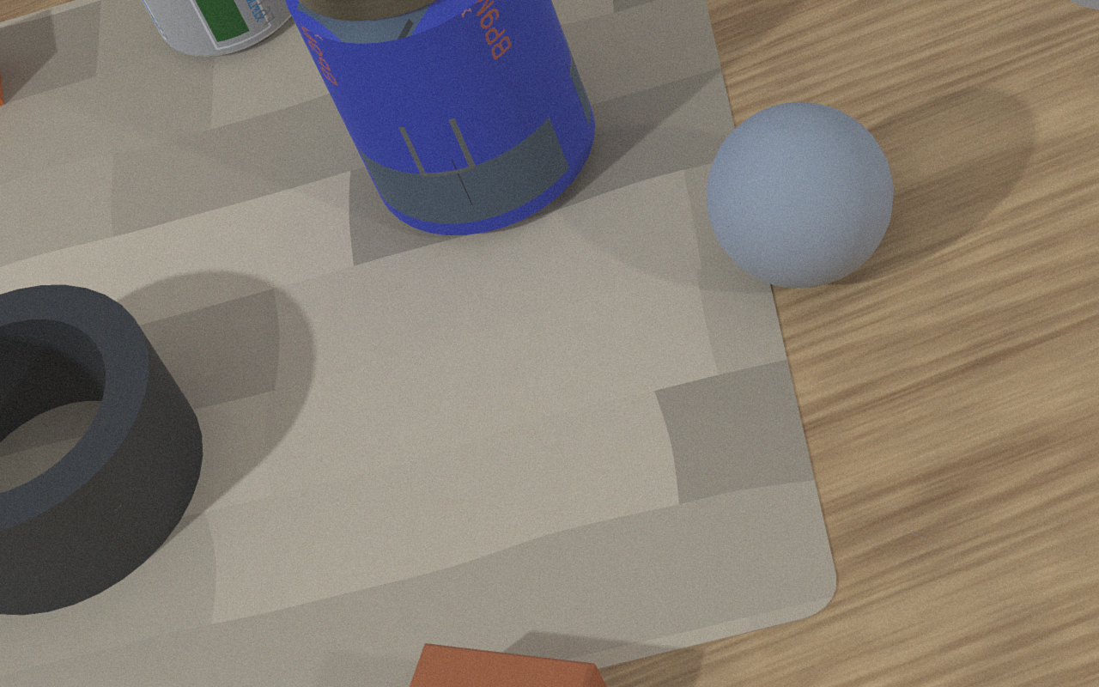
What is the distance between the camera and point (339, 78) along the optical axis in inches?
31.38

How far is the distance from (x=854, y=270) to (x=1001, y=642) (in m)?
0.14

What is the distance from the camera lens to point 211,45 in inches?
37.22

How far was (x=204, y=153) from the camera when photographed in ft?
3.02

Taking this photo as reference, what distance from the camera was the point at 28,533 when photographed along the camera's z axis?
0.76 m

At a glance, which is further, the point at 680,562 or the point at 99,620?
the point at 99,620

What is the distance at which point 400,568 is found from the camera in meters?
0.77

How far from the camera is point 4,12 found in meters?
1.02

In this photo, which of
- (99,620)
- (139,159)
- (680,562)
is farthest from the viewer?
(139,159)

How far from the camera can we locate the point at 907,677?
68.9 centimetres

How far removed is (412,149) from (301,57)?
0.15 m

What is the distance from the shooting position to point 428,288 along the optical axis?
0.84 metres

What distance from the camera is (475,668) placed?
697 mm

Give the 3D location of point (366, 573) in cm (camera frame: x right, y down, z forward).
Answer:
(-6.1, 7.6, 76.8)

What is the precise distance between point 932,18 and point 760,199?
149 mm

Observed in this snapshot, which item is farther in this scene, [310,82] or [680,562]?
[310,82]

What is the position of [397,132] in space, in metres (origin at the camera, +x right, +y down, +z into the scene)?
(-0.053, -0.073, 0.806)

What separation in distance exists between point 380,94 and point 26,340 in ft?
0.52

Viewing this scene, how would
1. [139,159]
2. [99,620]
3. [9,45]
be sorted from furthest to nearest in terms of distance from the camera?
1. [9,45]
2. [139,159]
3. [99,620]

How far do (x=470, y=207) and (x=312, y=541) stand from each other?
13.6 cm

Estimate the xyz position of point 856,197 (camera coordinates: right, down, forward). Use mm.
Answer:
(99, -47, 750)

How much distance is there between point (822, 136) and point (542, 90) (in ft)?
0.37
